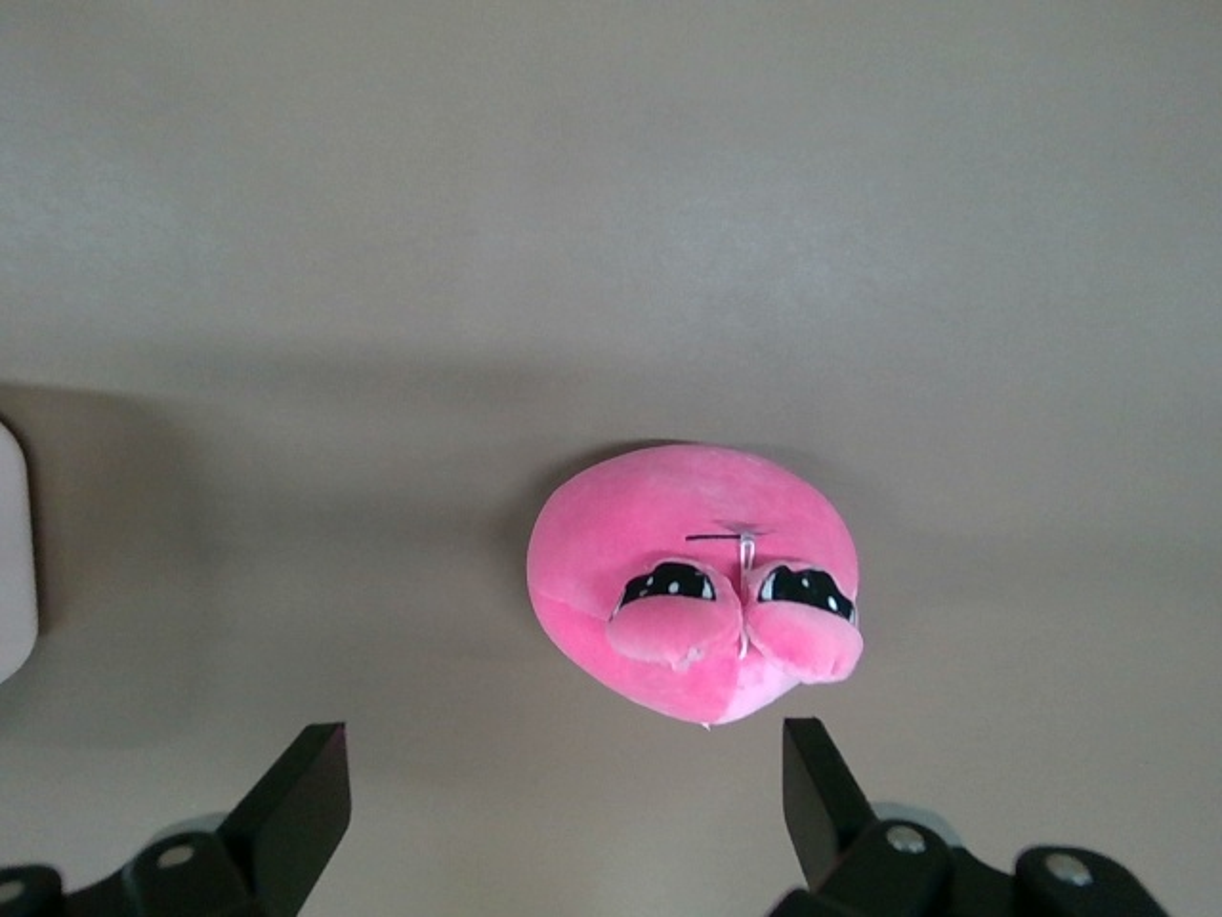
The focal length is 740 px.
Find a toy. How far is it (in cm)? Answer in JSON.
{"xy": [694, 572], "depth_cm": 33.8}
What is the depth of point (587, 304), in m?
0.467
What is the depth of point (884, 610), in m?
0.511
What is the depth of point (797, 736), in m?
0.145
